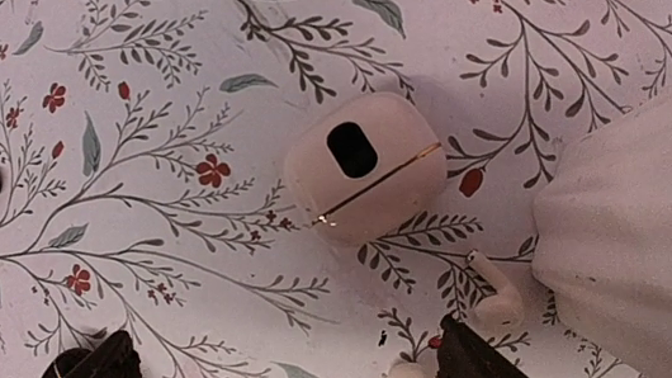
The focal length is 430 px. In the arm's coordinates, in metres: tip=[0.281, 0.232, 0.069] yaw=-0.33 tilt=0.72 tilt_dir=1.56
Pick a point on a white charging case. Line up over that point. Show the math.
White charging case: pixel (367, 169)
Where the gripper would land: (332, 308)
Offset right in the image ≈ 0.017 m
Offset up in the image ≈ 0.048 m
Image right, in the arm's axes = (cos(yaw), sin(yaw)) = (cos(-0.33), sin(-0.33)) = (0.946, -0.324)
Image up, in the arm's axes = (-sin(yaw), cos(yaw)) = (0.324, 0.946)
Move = offset right × image right + offset up × image up = 0.017 × (0.946, -0.324) + 0.048 × (0.324, 0.946) = (0.032, 0.040) m
Target = tip + move = (0.281, 0.232) + (0.032, 0.040) = (0.313, 0.272) m
Length of the move = √(0.032² + 0.040²) = 0.051 m
Lined up to begin with (within 0.02 m)? 0.051 ≥ 0.02, so no
